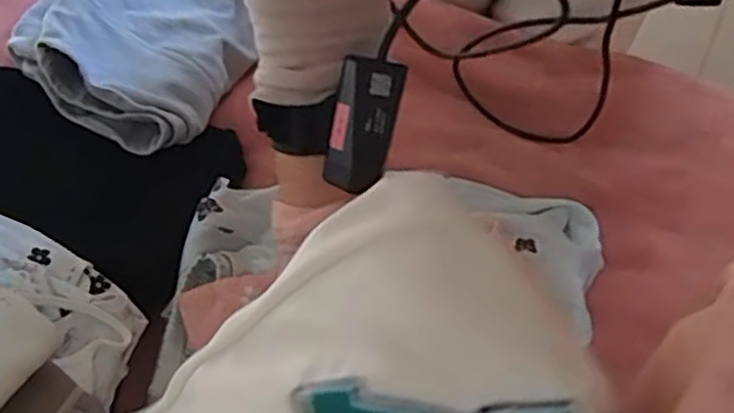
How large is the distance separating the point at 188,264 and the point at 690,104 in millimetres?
455

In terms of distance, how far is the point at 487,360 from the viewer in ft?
0.655

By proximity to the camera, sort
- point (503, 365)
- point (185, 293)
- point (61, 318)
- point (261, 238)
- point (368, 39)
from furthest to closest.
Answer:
point (261, 238) → point (185, 293) → point (61, 318) → point (368, 39) → point (503, 365)

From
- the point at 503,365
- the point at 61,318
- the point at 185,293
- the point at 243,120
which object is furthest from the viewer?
the point at 243,120

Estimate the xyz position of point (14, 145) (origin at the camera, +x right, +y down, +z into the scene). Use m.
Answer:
(-0.305, -0.055, 0.593)

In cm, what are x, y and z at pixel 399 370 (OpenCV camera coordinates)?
(0.8, 4.5, 20.1)

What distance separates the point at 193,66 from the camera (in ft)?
2.008

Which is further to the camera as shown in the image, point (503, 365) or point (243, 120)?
point (243, 120)

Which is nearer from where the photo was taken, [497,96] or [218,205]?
[218,205]

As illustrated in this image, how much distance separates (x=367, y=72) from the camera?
387 mm

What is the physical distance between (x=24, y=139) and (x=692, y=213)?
0.577 meters

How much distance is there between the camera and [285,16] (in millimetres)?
401

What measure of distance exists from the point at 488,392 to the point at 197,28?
52.3cm

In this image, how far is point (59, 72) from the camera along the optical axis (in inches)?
21.45

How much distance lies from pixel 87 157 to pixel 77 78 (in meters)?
0.112

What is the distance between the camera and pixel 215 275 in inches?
21.73

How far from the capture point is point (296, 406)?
0.206 m

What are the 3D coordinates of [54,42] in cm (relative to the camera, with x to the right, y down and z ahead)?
(-24.0, -12.8, 53.8)

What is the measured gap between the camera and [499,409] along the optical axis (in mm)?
190

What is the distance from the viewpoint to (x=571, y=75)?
680 millimetres

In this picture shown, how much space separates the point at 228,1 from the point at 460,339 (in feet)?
1.757

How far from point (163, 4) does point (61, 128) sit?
5.67 inches

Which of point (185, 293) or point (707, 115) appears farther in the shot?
point (707, 115)
